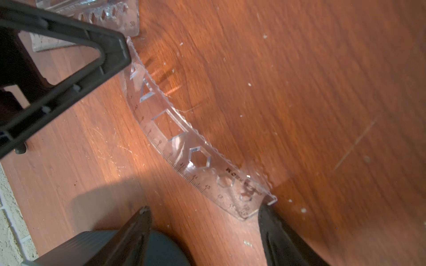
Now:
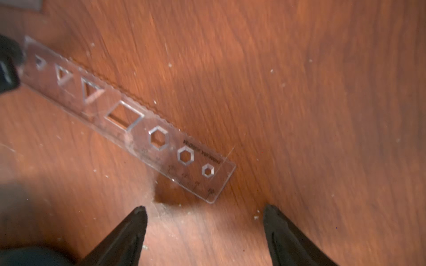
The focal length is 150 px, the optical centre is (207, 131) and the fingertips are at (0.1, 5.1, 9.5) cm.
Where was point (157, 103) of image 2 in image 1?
[252, 85]
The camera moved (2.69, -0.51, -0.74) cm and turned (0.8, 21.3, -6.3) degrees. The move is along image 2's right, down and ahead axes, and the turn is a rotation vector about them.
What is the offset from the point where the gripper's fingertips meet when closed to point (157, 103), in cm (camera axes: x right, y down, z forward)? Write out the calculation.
In image 1: (252, 85)
Lens distortion: small
Corrected for the turn = (252, 85) rotated by (-0.8, -21.3, 6.3) degrees = (199, 91)
Shift in x = 199 − 157 = 42 px
Pixels from centre = 199 − 207 = -8 px
Depth = (focal length × move right − pixels from centre × move ahead) / shift = (150 × 2.69 − (-8) × (-0.74)) / 42 = (403.5 − 5.92) / 42 = 397.58 / 42 = 9.5 cm
Right of the camera ≈ -3.2 cm
Down from the camera ≈ -1.6 cm
From the fingertips = (right, down, depth) − fingertips = (-3.2, -1.6, 9.5) − (0.1, 5.1, 9.5) = (-3.3, -6.7, 0.0) cm
Between the fingers? no
